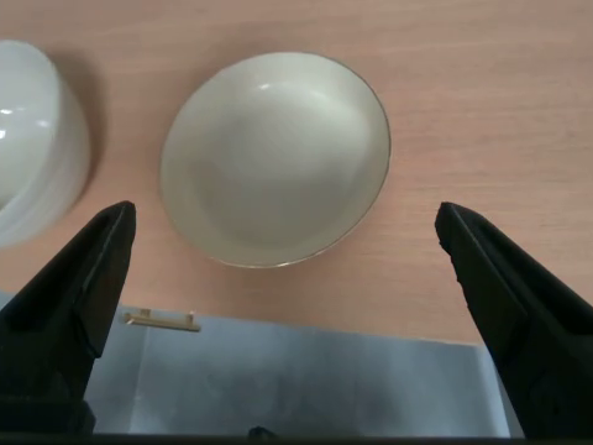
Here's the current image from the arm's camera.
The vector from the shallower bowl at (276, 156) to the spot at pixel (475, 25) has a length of 16.7 cm.
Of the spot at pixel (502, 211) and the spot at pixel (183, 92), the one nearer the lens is the spot at pixel (502, 211).
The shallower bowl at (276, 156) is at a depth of 29.7 cm.
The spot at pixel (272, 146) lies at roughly 29.9 cm from the camera.
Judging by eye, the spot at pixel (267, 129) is 30.1 cm from the camera.
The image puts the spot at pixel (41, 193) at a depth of 25.3 cm.
